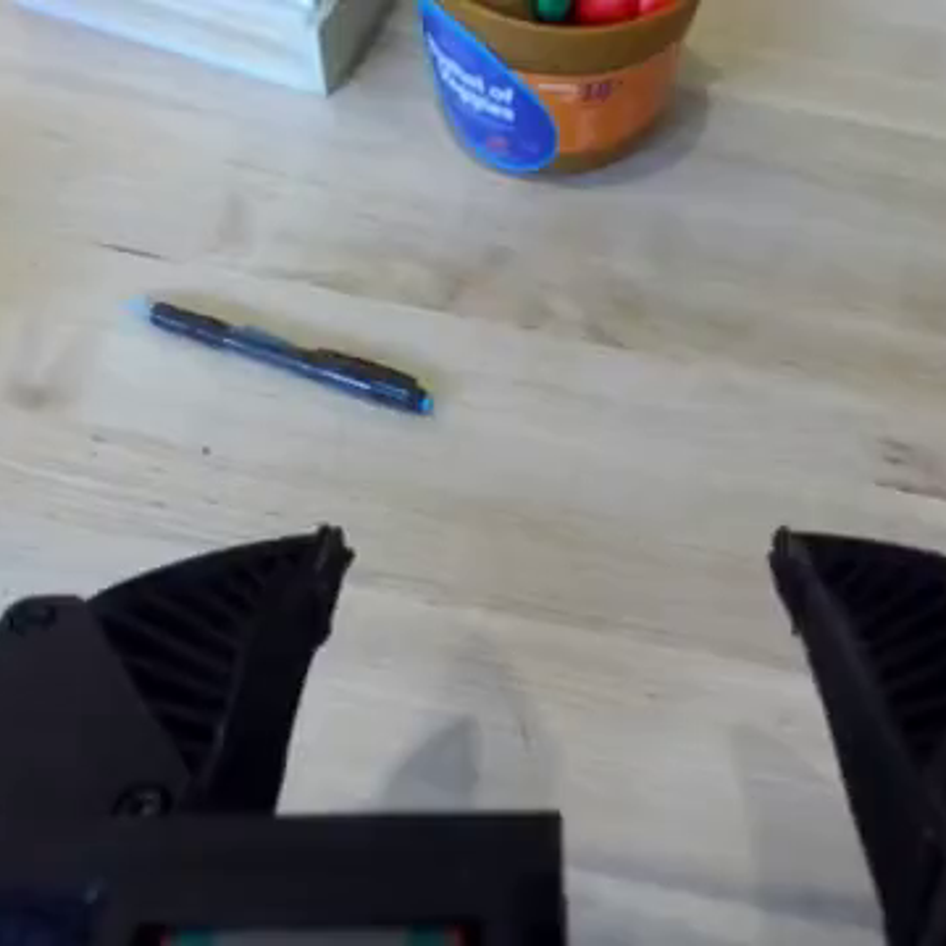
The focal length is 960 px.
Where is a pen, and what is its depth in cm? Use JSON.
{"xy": [290, 356], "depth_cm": 41.7}
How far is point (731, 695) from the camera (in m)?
0.381
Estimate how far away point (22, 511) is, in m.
0.384
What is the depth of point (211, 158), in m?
0.465
